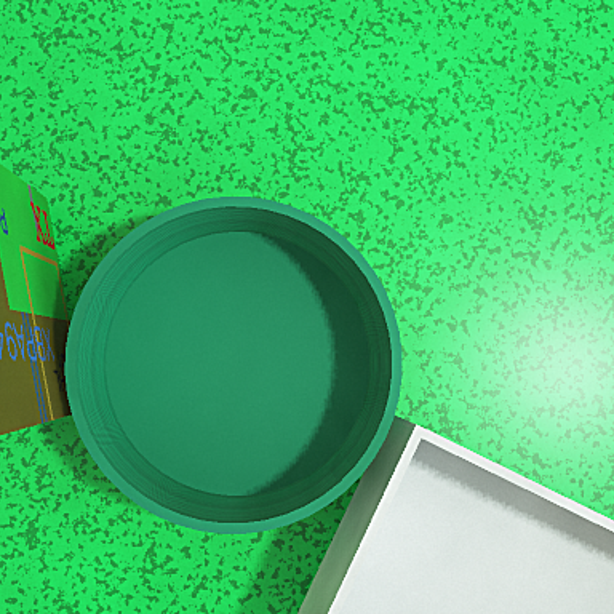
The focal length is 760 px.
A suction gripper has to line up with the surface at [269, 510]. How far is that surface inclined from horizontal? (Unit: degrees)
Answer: 85 deg
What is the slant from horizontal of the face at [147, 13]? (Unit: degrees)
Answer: 0 deg
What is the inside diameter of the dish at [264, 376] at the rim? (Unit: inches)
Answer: 4.3 inches
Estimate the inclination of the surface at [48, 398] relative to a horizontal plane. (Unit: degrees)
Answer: 90 deg
